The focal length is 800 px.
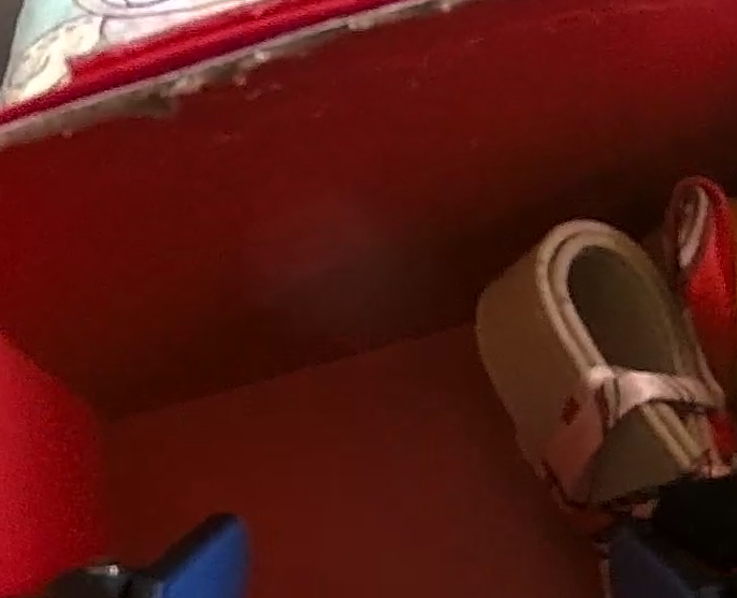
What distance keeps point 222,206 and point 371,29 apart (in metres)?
0.050

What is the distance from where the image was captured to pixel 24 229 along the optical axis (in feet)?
0.477

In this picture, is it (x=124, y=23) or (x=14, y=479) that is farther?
(x=124, y=23)

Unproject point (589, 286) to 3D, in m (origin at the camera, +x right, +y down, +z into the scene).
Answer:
(0.048, -0.003, 0.170)

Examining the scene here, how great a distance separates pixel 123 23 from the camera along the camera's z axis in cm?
32.3

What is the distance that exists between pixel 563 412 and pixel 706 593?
68 mm

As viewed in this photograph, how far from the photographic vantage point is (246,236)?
0.169m

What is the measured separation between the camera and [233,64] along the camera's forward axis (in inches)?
4.86

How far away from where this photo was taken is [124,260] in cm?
16.4

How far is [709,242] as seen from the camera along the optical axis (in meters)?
0.156

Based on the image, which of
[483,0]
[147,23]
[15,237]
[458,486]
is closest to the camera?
[483,0]

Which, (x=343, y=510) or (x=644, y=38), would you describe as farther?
(x=343, y=510)

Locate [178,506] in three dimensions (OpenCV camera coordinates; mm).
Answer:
(-55, 59, 220)

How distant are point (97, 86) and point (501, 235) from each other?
105 millimetres

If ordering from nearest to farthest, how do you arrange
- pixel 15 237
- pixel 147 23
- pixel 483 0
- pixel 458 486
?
pixel 483 0 < pixel 15 237 < pixel 458 486 < pixel 147 23

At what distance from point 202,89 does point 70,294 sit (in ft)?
0.219

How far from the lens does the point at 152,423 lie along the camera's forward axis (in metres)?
0.233

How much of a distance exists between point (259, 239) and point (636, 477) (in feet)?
0.306

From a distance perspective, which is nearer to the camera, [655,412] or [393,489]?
[655,412]

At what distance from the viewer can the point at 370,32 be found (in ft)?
0.412

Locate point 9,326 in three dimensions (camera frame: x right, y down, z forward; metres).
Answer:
(-0.085, 0.006, 0.175)

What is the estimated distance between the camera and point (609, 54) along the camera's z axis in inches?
5.61

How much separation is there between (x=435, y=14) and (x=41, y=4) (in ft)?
0.953
